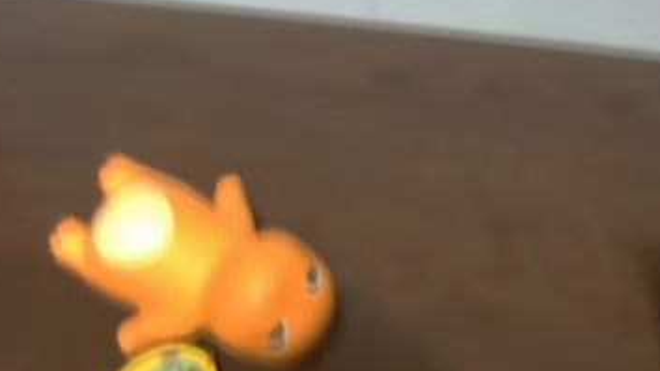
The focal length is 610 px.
[request] Is pixel (220, 224) more distant from the camera than 0.17m?
[reply] Yes
[request] Need depth of pixel (43, 317) from the camera. Reply in plain English.
[reply] I'd say 0.337m.
[request] At what distance from the camera does pixel (310, 64) appear? Reply in plain English.
[reply] Its depth is about 0.547m.
